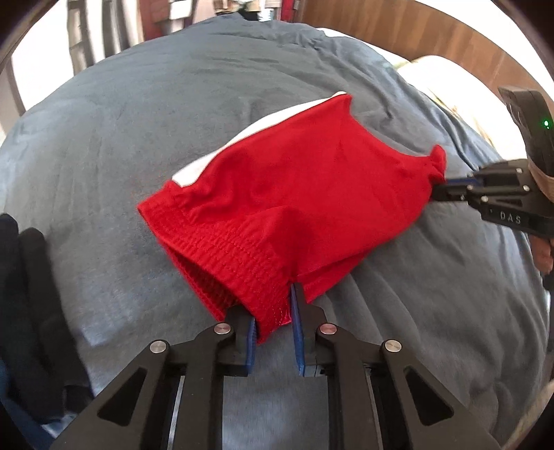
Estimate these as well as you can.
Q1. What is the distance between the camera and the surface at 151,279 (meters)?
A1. 0.135

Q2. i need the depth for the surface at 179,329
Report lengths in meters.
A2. 0.122

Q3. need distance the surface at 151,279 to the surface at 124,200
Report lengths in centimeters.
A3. 8.5

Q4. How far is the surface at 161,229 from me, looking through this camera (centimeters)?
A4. 10.9

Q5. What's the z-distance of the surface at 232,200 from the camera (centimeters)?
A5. 13.7

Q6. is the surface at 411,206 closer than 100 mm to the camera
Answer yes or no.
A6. no

